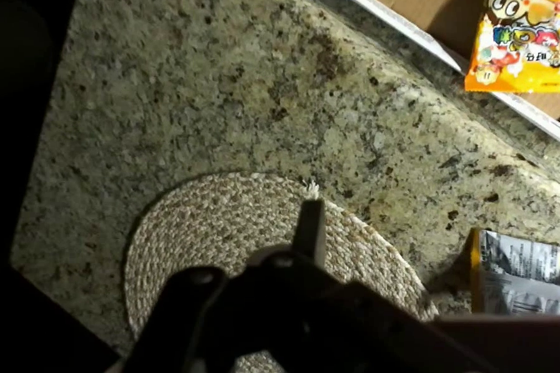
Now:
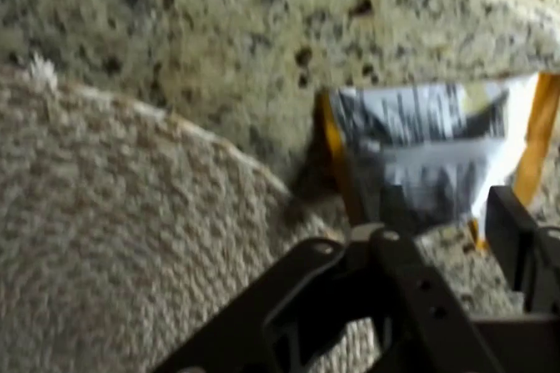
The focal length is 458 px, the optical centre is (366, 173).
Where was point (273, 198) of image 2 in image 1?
[412, 287]
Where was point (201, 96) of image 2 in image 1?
[389, 220]
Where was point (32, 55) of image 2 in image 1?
[310, 180]
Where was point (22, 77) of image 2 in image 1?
[302, 189]
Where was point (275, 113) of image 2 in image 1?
[428, 240]
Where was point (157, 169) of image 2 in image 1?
[352, 253]
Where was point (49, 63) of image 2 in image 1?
[317, 186]
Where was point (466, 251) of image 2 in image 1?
hidden
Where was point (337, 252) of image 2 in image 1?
on the gripper
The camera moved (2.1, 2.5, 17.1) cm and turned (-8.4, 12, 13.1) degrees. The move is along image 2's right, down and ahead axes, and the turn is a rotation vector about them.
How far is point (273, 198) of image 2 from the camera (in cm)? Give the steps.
In image 1: (412, 287)
Lens distortion: small
With the camera's turn undone = (412, 287) rotated by (8.4, -12, -13.1) degrees = (333, 216)
Disparity in x = 333 - 273 = 60 px
Pixels from centre = 333 - 366 = -33 px
Depth = (focal length * move right - pixels from centre * move ahead) / disparity = (458 * 2.1 - (-33) * 17.1) / 60 = (961.8 - (-564.3)) / 60 = 1526.1 / 60 = 25.4 cm
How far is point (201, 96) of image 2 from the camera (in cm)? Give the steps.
In image 1: (389, 220)
Lens distortion: small
With the camera's turn undone = (389, 220) rotated by (8.4, -12, -13.1) degrees = (296, 158)
Disparity in x = 296 - 201 = 95 px
Pixels from centre = 296 - 366 = -70 px
Depth = (focal length * move right - pixels from centre * move ahead) / disparity = (458 * 2.1 - (-70) * 17.1) / 95 = (961.8 - (-1197)) / 95 = 2158.8 / 95 = 22.7 cm
